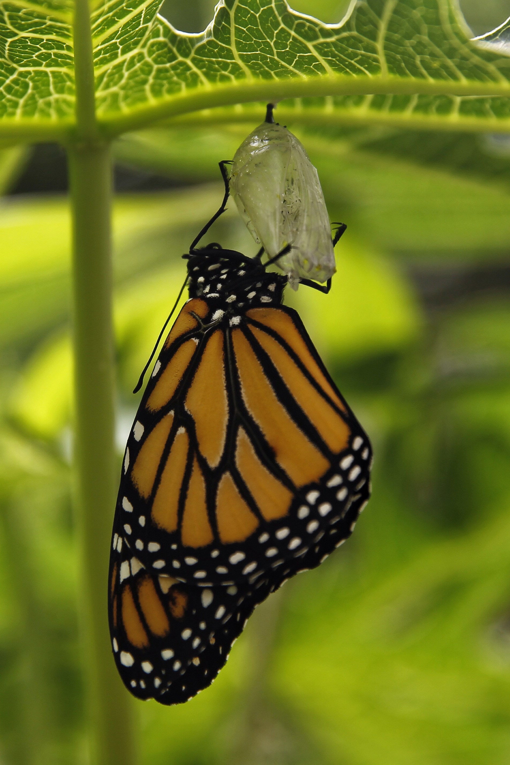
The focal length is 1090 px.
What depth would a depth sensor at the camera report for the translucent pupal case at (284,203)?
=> 12.8 cm
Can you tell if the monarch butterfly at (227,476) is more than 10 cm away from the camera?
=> yes
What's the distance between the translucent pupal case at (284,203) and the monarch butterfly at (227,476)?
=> 4.2 cm
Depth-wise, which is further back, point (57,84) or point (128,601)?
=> point (128,601)
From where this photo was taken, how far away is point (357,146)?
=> 18.3 cm
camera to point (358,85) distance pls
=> 13.0 cm
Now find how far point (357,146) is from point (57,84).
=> 6.8 cm
